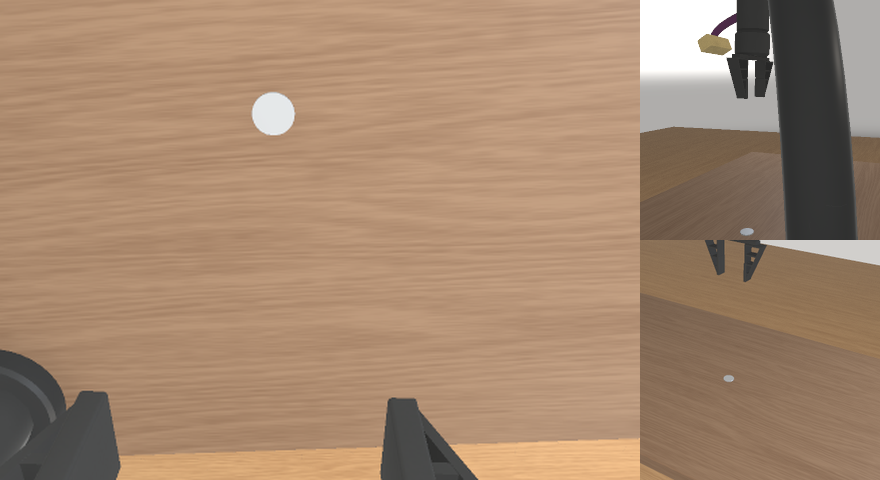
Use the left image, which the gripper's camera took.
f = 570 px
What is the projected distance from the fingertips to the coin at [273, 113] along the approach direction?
approx. 24 centimetres

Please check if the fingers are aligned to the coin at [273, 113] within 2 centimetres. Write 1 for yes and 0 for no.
1

